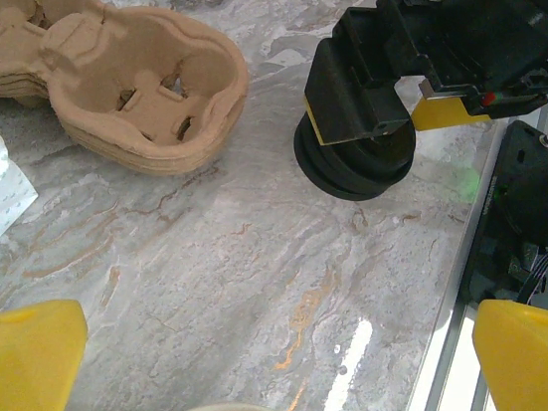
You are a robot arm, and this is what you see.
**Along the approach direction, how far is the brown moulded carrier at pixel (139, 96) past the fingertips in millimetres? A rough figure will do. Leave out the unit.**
202

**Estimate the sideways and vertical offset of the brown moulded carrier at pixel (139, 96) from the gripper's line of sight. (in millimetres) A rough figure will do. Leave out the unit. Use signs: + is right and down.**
-98, -4

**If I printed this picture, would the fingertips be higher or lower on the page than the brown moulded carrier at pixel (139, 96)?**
lower

